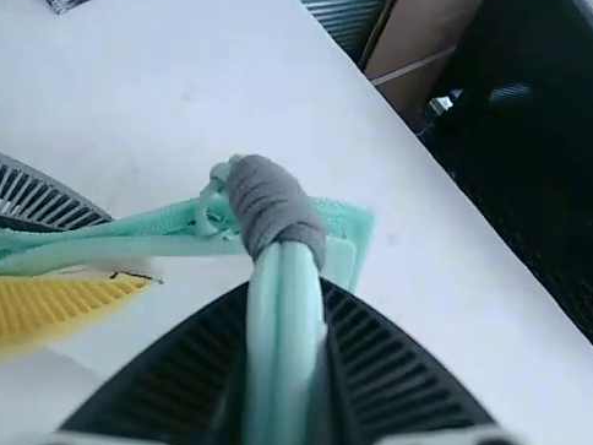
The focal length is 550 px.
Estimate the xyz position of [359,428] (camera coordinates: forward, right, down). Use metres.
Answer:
(0.085, 0.010, 0.031)

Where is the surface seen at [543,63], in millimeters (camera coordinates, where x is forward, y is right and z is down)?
(568, 261, -168)

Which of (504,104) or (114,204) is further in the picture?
(504,104)

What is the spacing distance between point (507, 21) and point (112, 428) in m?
0.63

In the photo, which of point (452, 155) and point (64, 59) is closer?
point (64, 59)

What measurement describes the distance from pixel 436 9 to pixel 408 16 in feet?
0.35

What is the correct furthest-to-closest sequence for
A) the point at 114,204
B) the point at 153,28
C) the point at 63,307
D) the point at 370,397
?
the point at 153,28 > the point at 114,204 > the point at 63,307 > the point at 370,397

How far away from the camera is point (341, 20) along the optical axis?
1207 mm

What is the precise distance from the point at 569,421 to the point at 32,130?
48.8cm

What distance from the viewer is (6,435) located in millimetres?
315

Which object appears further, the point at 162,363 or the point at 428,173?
the point at 428,173

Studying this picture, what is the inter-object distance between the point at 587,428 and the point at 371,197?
26.7 cm

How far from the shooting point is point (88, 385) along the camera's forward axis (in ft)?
1.13

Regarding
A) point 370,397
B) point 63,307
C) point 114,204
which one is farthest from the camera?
point 114,204

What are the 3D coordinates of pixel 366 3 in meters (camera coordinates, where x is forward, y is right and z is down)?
(1.193, 0.155, -0.483)

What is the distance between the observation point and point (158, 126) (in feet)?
1.54

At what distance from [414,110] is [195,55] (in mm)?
1255

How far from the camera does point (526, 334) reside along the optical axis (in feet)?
1.63

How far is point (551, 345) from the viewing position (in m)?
0.50

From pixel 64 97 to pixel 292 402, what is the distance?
41.9 centimetres

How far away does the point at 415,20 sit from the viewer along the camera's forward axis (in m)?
1.25

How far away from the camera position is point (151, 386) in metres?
0.10

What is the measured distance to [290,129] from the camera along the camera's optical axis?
525 mm
